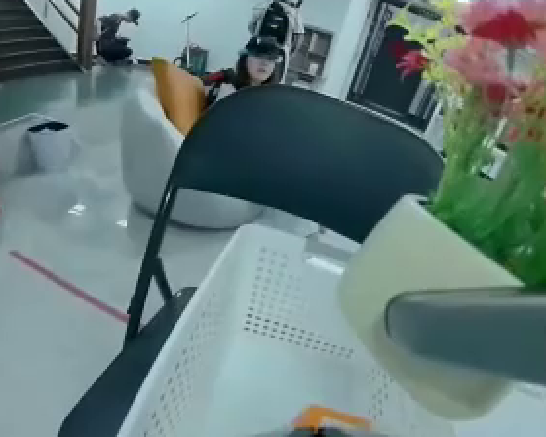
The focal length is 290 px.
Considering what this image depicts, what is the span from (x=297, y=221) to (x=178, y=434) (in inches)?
48.22

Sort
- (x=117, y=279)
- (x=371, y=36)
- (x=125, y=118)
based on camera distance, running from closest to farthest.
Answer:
1. (x=117, y=279)
2. (x=125, y=118)
3. (x=371, y=36)

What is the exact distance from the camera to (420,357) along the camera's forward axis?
11.0cm

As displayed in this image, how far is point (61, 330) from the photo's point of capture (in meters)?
0.824

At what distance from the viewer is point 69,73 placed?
3468 millimetres

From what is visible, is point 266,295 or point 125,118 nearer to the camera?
point 266,295

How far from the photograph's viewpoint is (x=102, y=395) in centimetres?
34.5

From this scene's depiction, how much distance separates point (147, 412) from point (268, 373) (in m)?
0.276

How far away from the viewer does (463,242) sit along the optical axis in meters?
0.116

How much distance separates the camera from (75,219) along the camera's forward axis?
4.331 feet

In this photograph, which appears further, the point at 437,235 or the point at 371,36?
the point at 371,36

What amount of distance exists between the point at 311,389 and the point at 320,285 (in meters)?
0.170

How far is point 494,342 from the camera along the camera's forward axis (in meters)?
0.089

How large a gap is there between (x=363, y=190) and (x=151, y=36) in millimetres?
4983

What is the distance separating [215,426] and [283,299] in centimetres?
20.5

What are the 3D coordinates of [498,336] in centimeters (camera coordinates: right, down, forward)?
(8.8, 4.3, 8.8)

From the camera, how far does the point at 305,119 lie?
1.413 feet

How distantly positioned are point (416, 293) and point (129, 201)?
1.642 metres

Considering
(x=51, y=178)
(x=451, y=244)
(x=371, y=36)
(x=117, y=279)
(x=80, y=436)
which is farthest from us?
(x=371, y=36)

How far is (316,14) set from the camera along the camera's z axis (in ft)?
11.430

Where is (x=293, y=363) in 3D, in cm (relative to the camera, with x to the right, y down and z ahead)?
(3.0, 23.6, 43.9)

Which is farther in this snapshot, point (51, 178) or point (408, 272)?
point (51, 178)

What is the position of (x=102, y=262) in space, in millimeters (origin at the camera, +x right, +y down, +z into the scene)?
(-694, 154, 1122)
